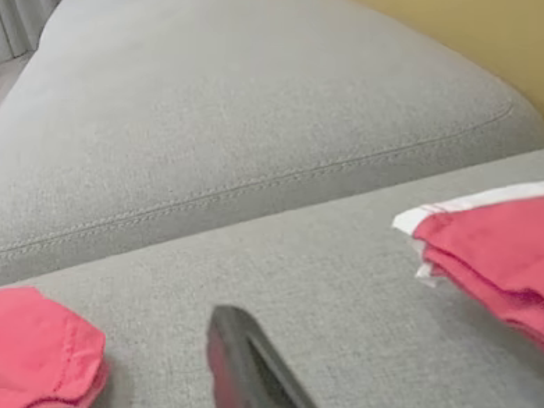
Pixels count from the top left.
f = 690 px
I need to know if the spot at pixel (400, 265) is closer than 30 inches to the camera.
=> Yes.
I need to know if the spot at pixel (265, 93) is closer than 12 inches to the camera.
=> No.
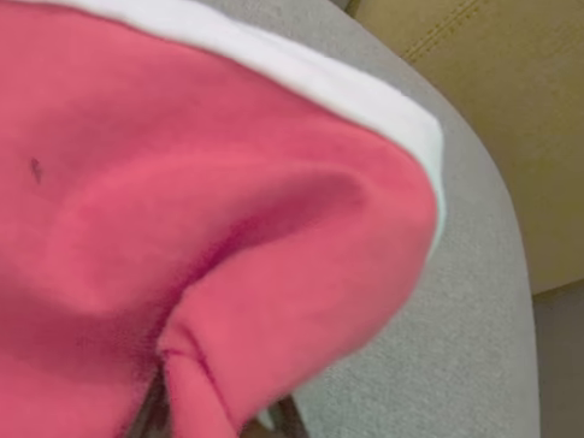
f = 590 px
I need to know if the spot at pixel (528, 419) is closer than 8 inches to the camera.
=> No.
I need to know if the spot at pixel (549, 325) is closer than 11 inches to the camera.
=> No.
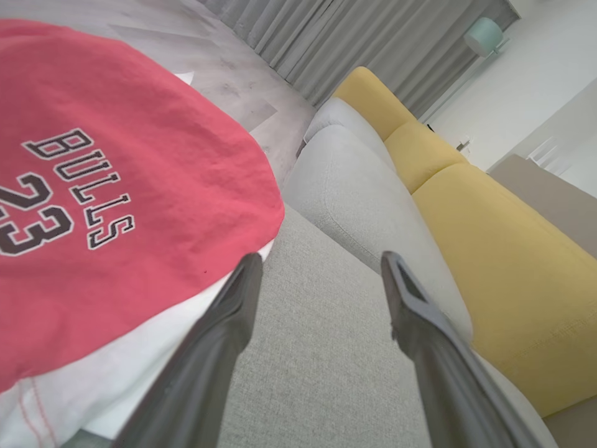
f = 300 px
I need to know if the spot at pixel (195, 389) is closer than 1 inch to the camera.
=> No.
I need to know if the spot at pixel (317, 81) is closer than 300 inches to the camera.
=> Yes.
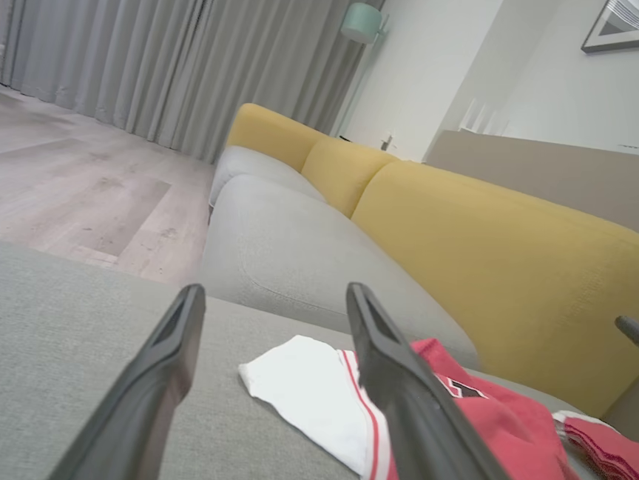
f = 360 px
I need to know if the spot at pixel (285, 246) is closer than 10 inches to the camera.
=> No.
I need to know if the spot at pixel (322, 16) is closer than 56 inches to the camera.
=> No.
